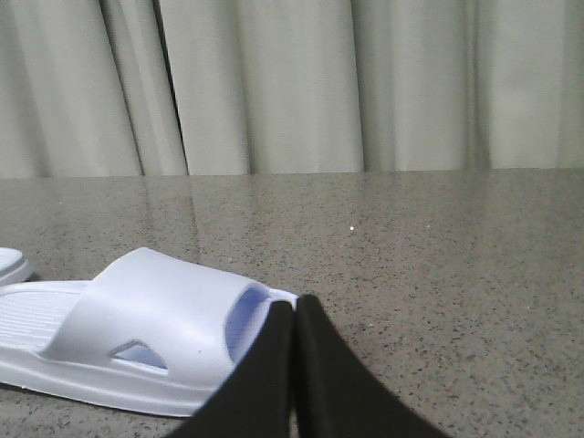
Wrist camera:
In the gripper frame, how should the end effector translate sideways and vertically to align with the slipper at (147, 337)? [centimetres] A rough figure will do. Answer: Move 7 centimetres to the left and 7 centimetres down.
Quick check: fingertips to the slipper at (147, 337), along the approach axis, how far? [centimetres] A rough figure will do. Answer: Roughly 9 centimetres ahead of the tips.
